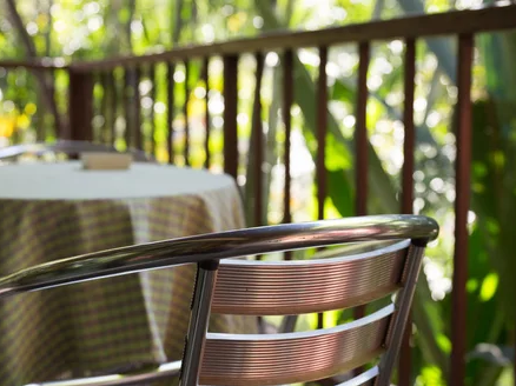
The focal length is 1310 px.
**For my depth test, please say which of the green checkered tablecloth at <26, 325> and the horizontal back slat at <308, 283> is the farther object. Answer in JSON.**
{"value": "green checkered tablecloth"}

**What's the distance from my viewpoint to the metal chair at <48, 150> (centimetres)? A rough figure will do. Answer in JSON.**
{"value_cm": 372}

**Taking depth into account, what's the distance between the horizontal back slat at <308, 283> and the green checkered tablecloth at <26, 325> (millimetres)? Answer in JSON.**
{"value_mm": 801}

